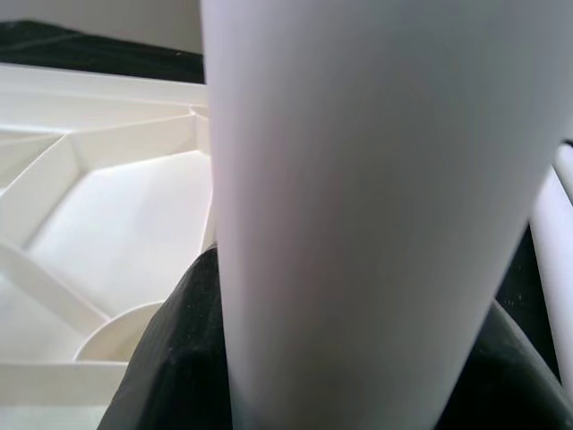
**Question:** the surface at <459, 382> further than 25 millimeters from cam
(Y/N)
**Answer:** Y

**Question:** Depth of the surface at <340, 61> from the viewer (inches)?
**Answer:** 1.5

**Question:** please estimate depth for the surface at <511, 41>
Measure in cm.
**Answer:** 3.9

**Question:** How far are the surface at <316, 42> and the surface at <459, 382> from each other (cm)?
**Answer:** 5.8

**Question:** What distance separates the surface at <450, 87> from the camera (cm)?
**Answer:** 4.0

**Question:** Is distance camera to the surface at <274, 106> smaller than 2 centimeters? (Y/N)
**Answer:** N

